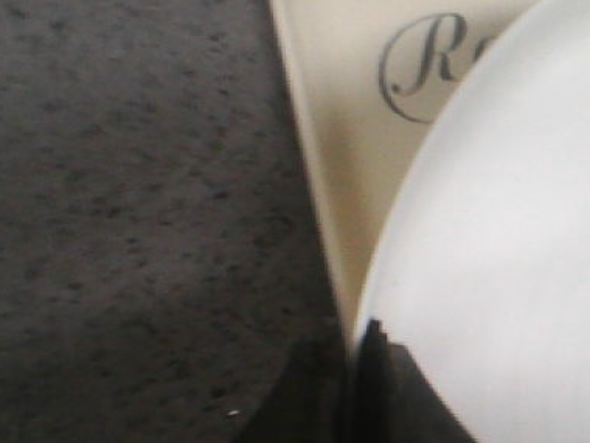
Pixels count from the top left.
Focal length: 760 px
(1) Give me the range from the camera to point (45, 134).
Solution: 0.189 m
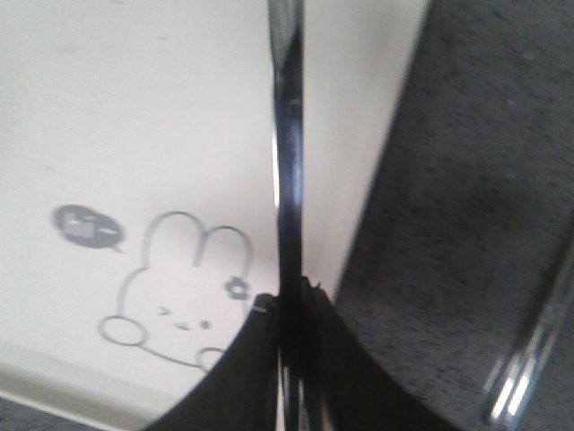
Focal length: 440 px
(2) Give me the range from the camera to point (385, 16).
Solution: 0.190 m
